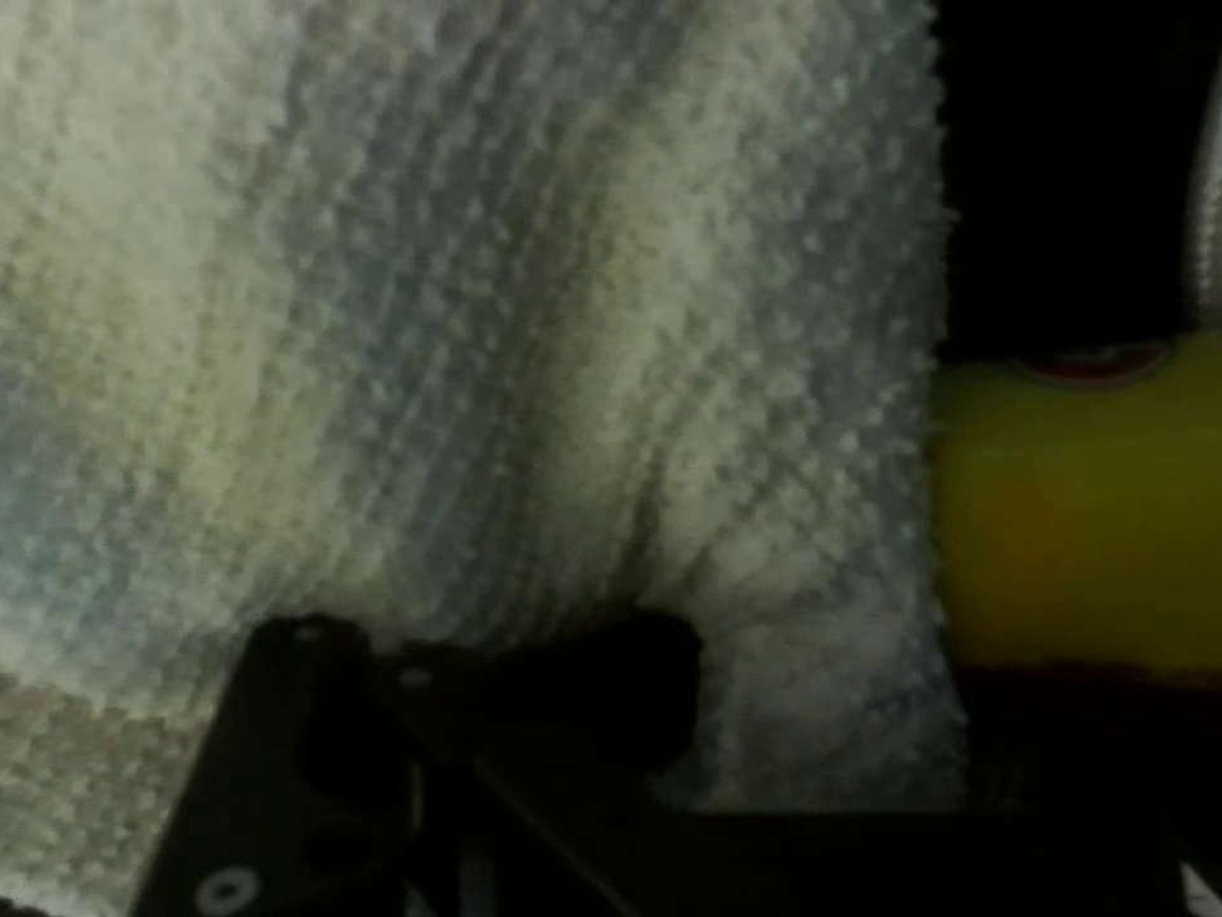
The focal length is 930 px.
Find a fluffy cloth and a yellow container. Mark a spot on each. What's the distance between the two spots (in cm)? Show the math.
Fluffy cloth: at (385, 313), depth ≈ 11.3 cm
Yellow container: at (1142, 466), depth ≈ 10.9 cm
Offset across the image ≈ 9.1 cm
Depth offset = 11.3 - 10.9 = 0.4 cm
Total distance = √(offset across the image² + depth offset²) = √(9.1² + 0.4²) = 9.1 cm
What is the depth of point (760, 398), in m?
0.116
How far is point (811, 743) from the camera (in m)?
0.121
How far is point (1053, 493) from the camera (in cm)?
11.2
